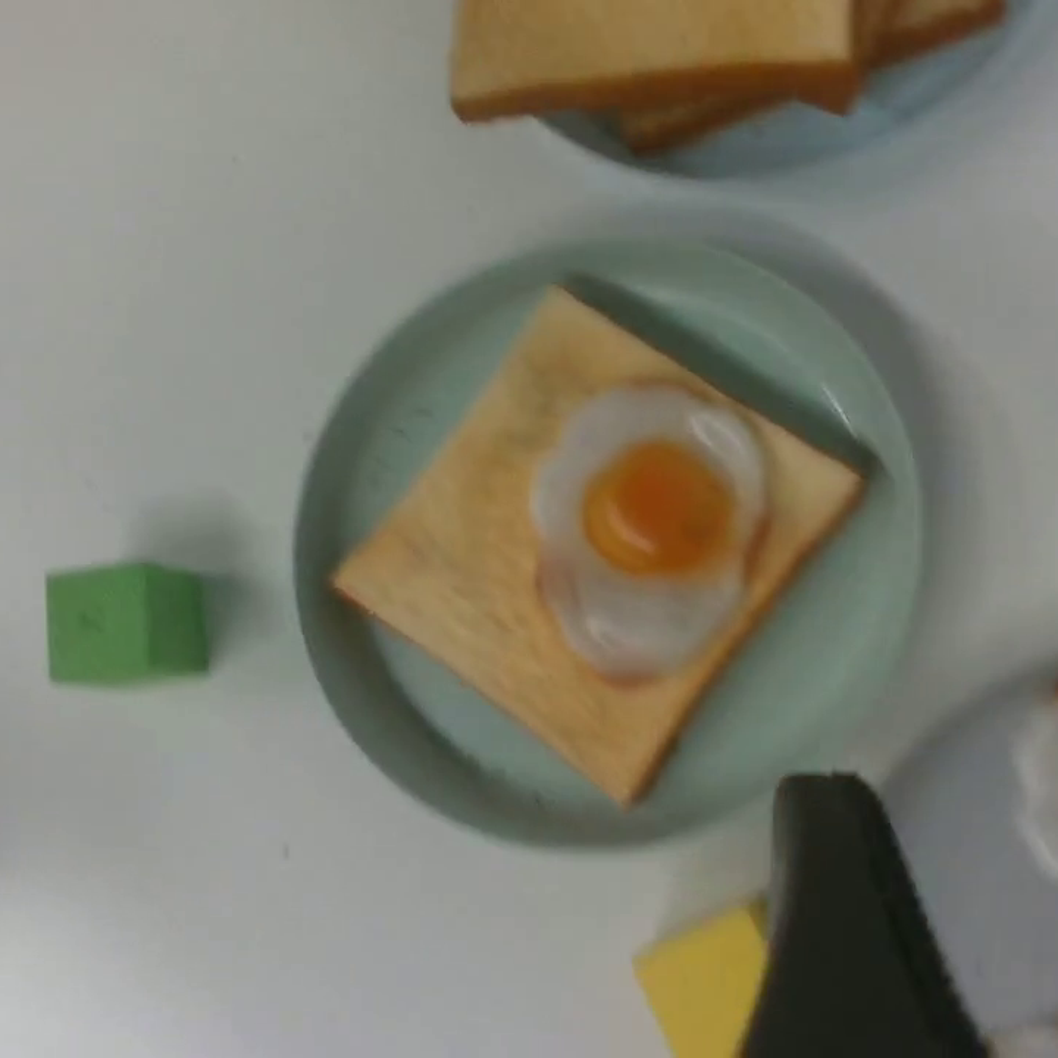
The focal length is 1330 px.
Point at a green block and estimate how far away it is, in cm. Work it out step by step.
Position in the image: (125, 607)
Edge pixels: (48, 629), (203, 619)
Size in pixels = √((203 - 48)² + (629 - 619)²) = 155 px
Physical size ≈ 4.7 cm
Distance = focal length · physical size / size in pixels = 1330 · 4.7 / 155 = 40.3 cm
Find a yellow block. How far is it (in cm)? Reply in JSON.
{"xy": [700, 972], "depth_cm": 34.6}
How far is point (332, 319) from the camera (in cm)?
44.1
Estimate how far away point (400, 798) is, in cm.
41.1
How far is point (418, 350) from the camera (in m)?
0.418
